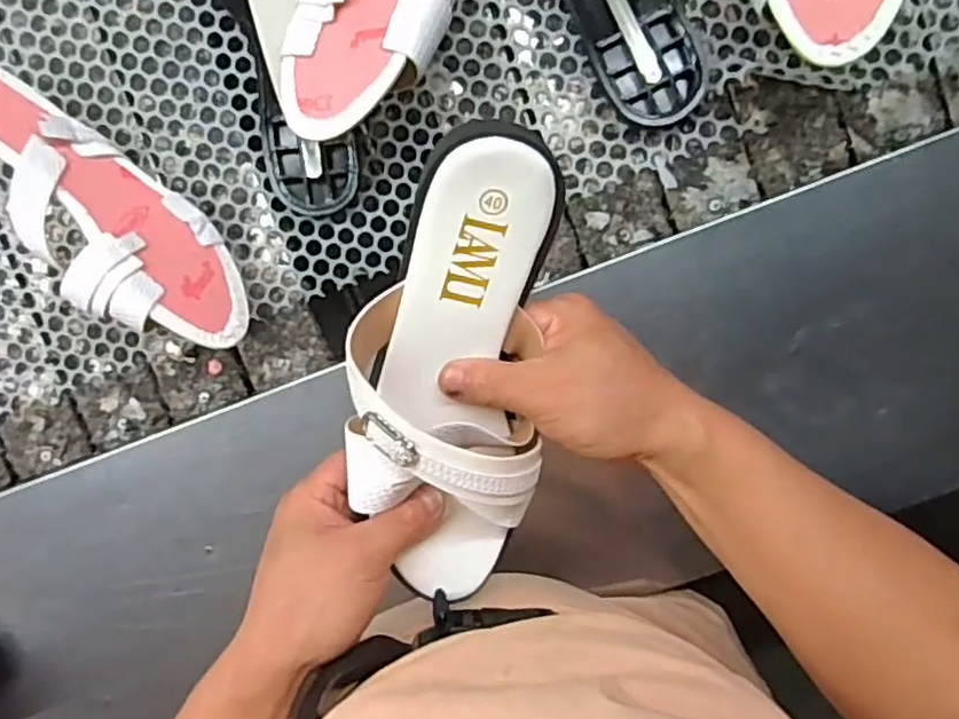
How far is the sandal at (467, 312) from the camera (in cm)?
35.3
